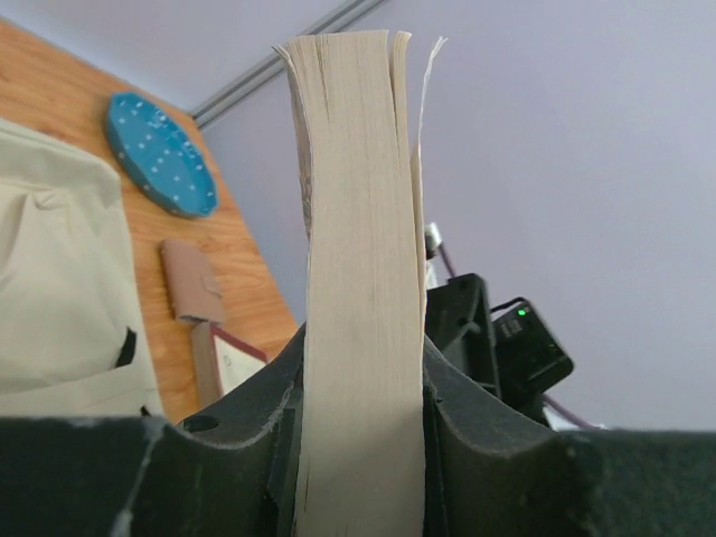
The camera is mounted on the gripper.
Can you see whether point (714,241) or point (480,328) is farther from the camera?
Point (714,241).
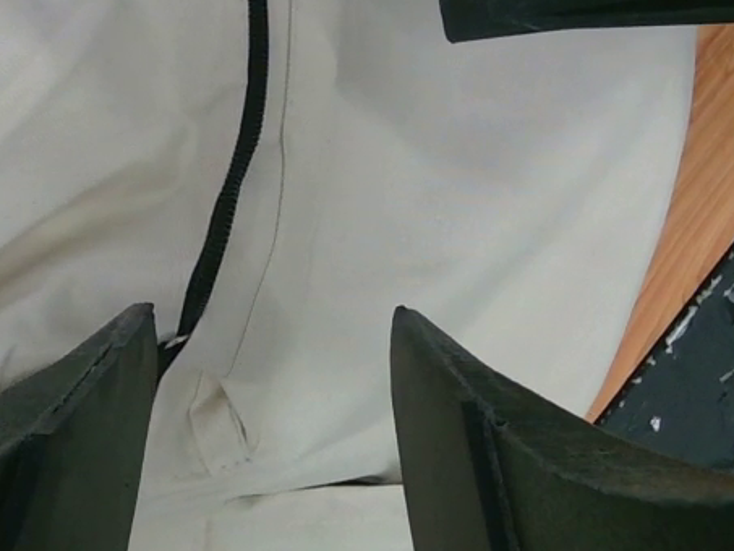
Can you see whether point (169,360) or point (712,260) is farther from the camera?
Point (712,260).
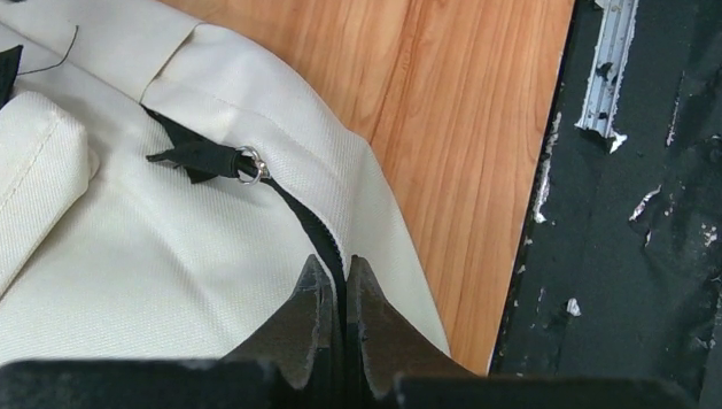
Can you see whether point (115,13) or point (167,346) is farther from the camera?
Point (115,13).
